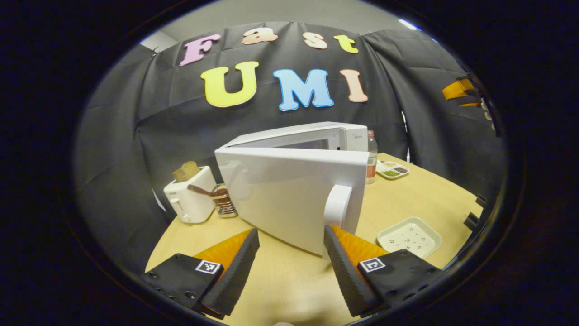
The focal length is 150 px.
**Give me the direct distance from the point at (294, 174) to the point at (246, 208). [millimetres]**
237 millimetres

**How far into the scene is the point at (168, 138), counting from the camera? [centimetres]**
I'd estimate 60.1 centimetres.

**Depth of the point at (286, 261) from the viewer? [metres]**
Approximately 0.266 metres.

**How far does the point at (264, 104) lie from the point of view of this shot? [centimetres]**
Somewhere near 74.3 centimetres.

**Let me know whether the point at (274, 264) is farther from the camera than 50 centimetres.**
Nope.

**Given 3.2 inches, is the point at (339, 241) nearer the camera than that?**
Nope.

